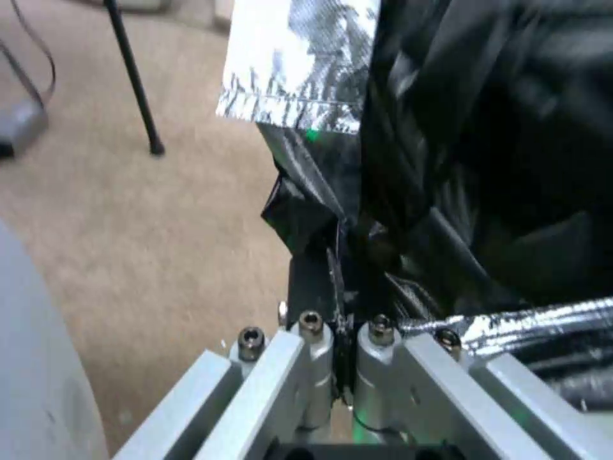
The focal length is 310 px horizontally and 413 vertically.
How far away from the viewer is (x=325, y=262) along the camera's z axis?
5.19 inches

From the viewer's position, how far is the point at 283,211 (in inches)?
5.79

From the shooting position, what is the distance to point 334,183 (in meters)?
0.138

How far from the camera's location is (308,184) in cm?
13.9

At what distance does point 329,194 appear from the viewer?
0.451 ft

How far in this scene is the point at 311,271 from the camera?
12.7 centimetres
